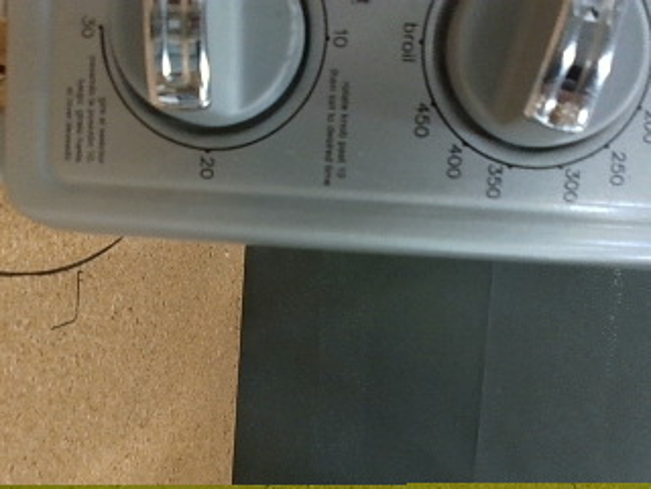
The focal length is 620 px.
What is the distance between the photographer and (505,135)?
115 millimetres

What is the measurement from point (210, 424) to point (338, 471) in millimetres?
113

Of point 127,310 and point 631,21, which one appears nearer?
point 631,21

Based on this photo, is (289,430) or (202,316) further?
(289,430)

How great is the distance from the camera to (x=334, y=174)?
11.8 centimetres

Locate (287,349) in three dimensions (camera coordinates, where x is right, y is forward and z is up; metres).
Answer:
(-0.038, 0.501, -0.087)

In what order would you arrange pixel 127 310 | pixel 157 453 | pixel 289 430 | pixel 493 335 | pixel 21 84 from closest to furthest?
pixel 21 84
pixel 127 310
pixel 157 453
pixel 493 335
pixel 289 430

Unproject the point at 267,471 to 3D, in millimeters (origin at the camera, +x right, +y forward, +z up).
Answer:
(-55, 512, -188)

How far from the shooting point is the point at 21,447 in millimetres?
252

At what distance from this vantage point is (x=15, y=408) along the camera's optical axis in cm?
24.6

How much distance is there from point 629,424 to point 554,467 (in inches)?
2.44

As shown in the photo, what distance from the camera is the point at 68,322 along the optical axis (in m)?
0.277

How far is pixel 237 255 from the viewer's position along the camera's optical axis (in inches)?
19.01

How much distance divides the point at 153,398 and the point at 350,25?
300mm

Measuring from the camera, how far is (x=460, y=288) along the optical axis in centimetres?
46.7

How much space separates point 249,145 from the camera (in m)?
0.120

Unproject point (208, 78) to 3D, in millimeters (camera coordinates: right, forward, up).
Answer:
(-21, 103, 27)

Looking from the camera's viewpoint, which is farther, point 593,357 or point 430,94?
point 593,357

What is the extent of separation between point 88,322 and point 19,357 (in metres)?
0.047

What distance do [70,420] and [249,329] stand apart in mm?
230

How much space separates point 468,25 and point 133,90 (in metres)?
0.064

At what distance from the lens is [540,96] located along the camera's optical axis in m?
0.097

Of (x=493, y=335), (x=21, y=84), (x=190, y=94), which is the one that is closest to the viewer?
(x=190, y=94)
